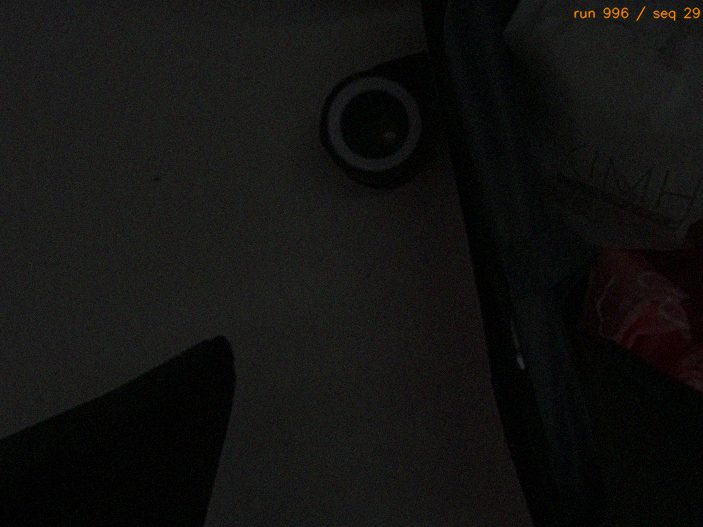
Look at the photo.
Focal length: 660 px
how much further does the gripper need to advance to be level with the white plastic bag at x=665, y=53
about 5.1 inches

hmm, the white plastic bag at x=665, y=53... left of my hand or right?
right

